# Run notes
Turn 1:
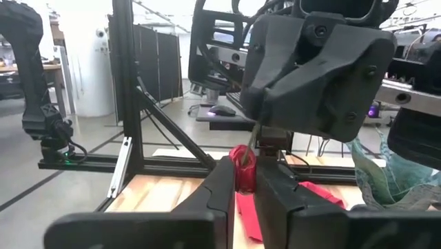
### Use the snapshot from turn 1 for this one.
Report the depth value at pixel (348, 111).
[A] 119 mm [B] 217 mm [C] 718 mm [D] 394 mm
A

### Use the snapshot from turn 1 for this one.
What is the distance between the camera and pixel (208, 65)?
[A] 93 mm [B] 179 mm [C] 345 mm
B

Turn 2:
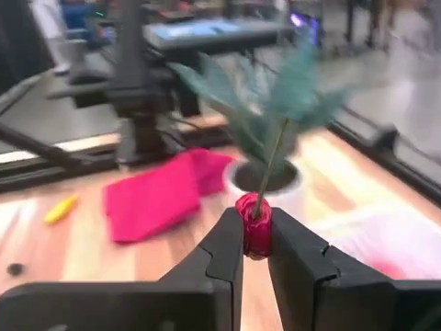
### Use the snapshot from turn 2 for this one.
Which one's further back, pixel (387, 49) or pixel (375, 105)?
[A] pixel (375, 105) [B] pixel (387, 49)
B

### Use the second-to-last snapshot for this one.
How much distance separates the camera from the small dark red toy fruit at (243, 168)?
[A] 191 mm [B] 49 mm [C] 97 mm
C

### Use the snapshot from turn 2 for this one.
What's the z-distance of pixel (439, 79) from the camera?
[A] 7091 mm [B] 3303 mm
B

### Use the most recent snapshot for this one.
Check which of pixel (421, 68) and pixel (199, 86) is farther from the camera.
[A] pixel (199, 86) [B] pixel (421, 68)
B

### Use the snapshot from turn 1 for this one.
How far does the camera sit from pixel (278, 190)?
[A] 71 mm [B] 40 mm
A

